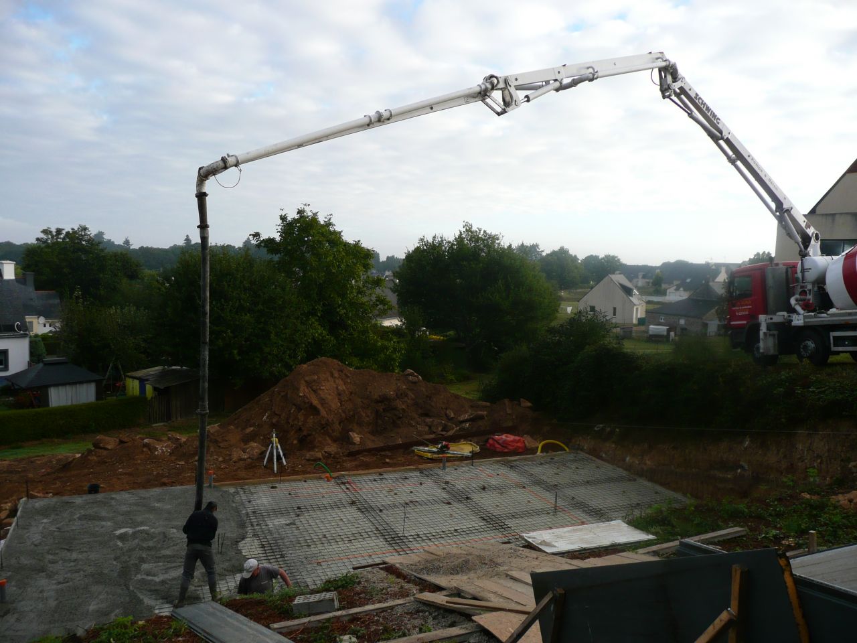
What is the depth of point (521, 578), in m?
8.789
